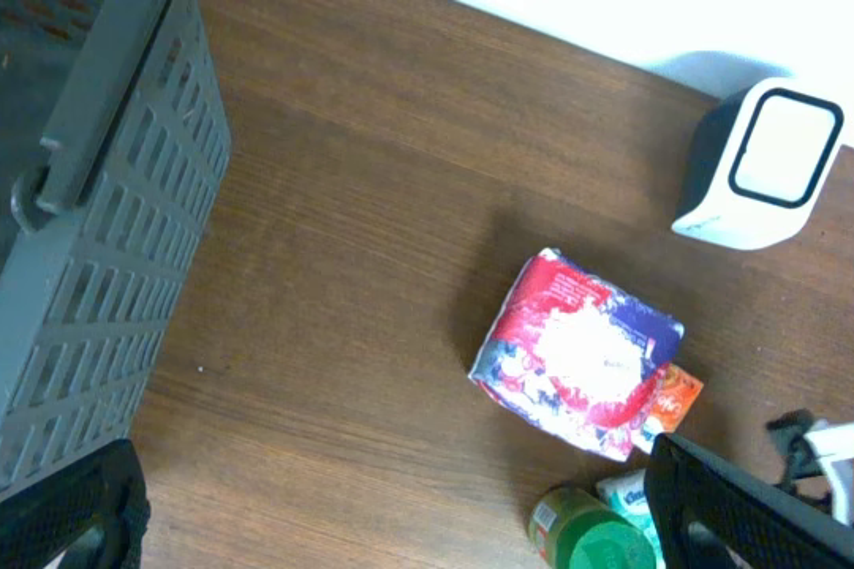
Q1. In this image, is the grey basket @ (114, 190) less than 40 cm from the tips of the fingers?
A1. Yes

